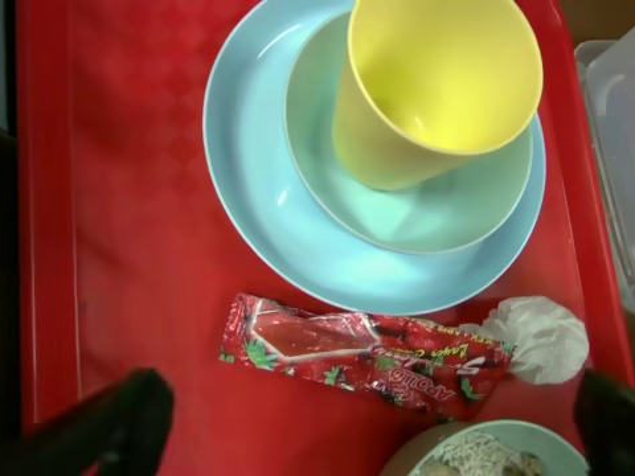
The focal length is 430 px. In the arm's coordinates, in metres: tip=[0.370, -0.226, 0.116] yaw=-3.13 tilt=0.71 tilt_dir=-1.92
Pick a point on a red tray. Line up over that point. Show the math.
Red tray: at (139, 262)
Where the gripper would land: (302, 354)
Gap right in the image ≈ -0.076 m
Gap up in the image ≈ 0.042 m
Image right, in the arm's axes = (cos(yaw), sin(yaw)) = (cos(-3.13), sin(-3.13)) = (-1.000, -0.012)
Image up, in the arm's axes = (-sin(yaw), cos(yaw)) = (0.012, -1.000)
Move = gap right * image right + gap up * image up = -0.076 * (-1.000, -0.012) + 0.042 * (0.012, -1.000) = (0.077, -0.041) m
Target = tip + move = (0.370, -0.226) + (0.077, -0.041) = (0.447, -0.267) m
Length of the move = sqrt(0.077^2 + (-0.041)^2) = 0.087 m
Lined up before the move (within 0.02 m)? 0.087 >= 0.02, so no
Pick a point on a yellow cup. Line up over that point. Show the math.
Yellow cup: at (450, 79)
Where the gripper would land: (302, 354)
Gap right in the image ≈ 0.054 m
Gap up in the image ≈ 0.121 m
Image right, in the arm's axes = (cos(yaw), sin(yaw)) = (cos(-3.13), sin(-3.13)) = (-1.000, -0.012)
Image up, in the arm's axes = (-sin(yaw), cos(yaw)) = (0.012, -1.000)
Move = gap right * image right + gap up * image up = 0.054 * (-1.000, -0.012) + 0.121 * (0.012, -1.000) = (-0.053, -0.122) m
Target = tip + move = (0.370, -0.226) + (-0.053, -0.122) = (0.317, -0.348) m
Length of the move = sqrt((-0.053)^2 + (-0.122)^2) = 0.133 m
Lined up before the move (within 0.02 m)? 0.133 >= 0.02, so no
